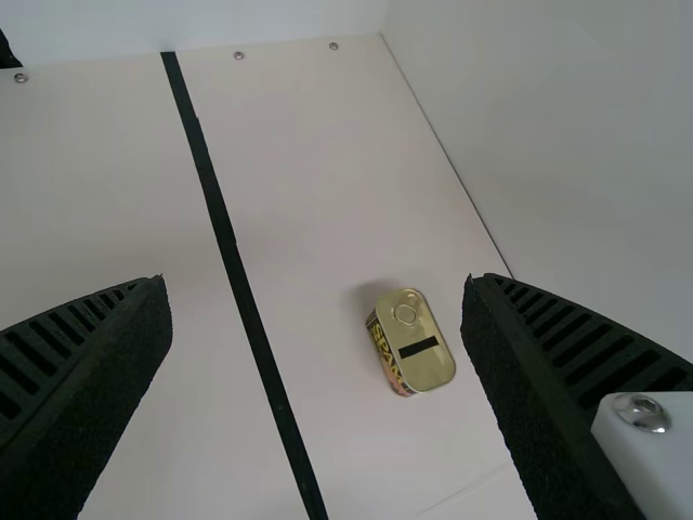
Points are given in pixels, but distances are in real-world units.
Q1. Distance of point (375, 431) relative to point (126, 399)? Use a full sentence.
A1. Point (126, 399) and point (375, 431) sit about 35.8 centimeters from each other.

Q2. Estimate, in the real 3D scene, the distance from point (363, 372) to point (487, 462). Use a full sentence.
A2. The Euclidean distance from point (363, 372) to point (487, 462) measures 15.3 centimeters.

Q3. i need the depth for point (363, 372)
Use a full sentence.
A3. The camera is separated from point (363, 372) by 43.4 centimeters.

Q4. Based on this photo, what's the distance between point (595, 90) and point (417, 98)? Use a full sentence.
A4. A straight line from point (595, 90) to point (417, 98) would be 27.9 centimeters long.

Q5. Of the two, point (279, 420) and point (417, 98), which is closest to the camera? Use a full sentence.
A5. Out of point (279, 420) and point (417, 98), closest to the camera is point (279, 420).

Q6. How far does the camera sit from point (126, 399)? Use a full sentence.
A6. The estimated depth of point (126, 399) from the camera is 9.0 centimeters.

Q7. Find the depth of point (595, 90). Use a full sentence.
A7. From the viewpoint of this photo, point (595, 90) is 37.0 centimeters away.

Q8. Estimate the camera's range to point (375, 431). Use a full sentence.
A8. Judging by eye, point (375, 431) is 41.2 centimeters from the camera.

